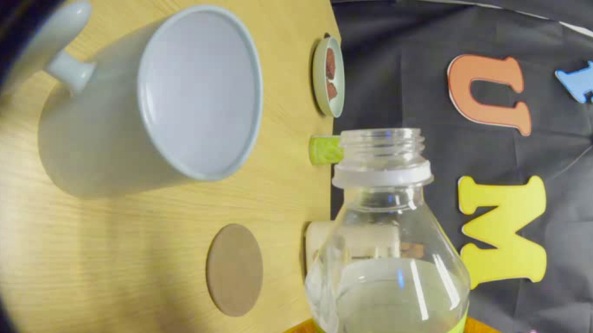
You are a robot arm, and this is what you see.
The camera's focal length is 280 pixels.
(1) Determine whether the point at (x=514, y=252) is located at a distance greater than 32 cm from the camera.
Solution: yes
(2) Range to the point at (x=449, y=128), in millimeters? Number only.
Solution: 690
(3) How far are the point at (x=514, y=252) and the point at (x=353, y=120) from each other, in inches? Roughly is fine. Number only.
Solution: 25
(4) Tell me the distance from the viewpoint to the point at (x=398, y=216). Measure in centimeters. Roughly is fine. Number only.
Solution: 9
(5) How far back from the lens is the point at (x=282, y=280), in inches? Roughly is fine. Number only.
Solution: 14
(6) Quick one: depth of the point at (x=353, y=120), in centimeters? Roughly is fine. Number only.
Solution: 77
